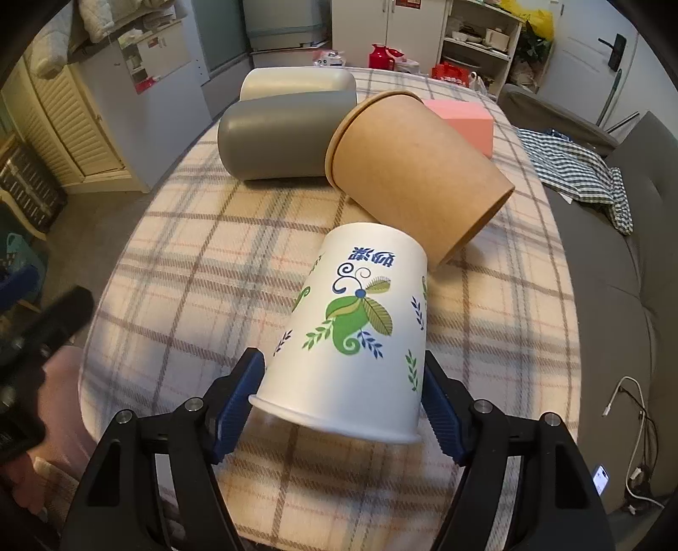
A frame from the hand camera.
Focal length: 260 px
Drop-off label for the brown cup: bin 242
Given the brown paper cup at (415, 174) and the cream cup at (297, 83), return the one closer to the camera.

The brown paper cup is nearer.

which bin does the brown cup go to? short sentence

The brown cup goes to bin 242.

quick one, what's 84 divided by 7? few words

it's 12

how far is the cream cup at (297, 83) from the pink box at (462, 119) in real life
Answer in centimetres.

Best guess: 14 centimeters.

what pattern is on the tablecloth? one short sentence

The tablecloth has a plaid pattern.

how far apart the grey cup at (280, 136) and the brown paper cup at (415, 174)
Answer in centimetres.

Somewhere around 10 centimeters.

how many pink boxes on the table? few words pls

just one

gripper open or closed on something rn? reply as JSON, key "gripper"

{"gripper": "closed"}

